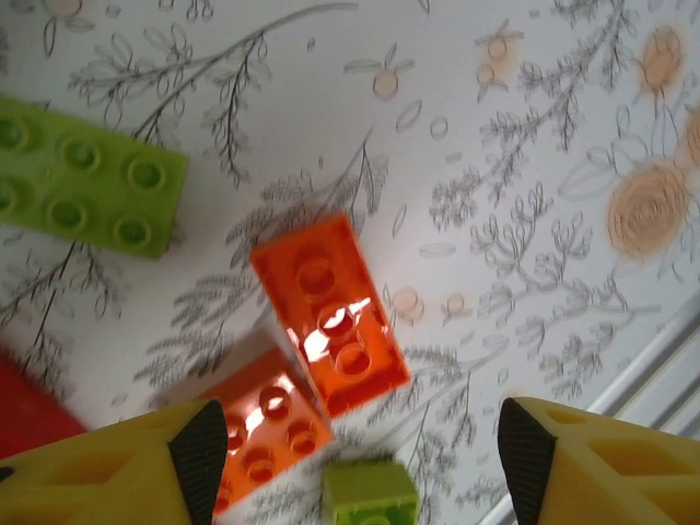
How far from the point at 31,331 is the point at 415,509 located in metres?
0.139

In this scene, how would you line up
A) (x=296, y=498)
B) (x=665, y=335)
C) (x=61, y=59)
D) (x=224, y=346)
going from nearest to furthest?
(x=61, y=59), (x=224, y=346), (x=296, y=498), (x=665, y=335)

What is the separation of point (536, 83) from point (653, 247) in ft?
0.291

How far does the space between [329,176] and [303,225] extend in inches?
0.70

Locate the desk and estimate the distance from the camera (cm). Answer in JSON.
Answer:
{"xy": [525, 131], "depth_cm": 14.9}

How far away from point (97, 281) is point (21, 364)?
0.035m

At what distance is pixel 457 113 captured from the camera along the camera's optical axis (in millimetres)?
141

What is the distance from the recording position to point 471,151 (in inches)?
5.74

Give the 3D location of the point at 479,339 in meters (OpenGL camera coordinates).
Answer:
(0.049, -0.030, -0.167)

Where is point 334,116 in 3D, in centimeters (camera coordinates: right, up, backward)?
(-0.6, 4.6, -13.2)

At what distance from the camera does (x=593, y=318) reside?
0.178 meters

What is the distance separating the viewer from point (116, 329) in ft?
0.435

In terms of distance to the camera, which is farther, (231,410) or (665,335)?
(665,335)

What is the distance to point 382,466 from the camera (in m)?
0.163

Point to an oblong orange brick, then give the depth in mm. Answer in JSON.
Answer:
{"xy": [328, 317], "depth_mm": 136}

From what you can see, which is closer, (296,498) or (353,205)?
(353,205)

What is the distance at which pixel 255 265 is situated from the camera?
125 mm

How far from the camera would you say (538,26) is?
0.460 feet

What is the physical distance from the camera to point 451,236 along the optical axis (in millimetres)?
152
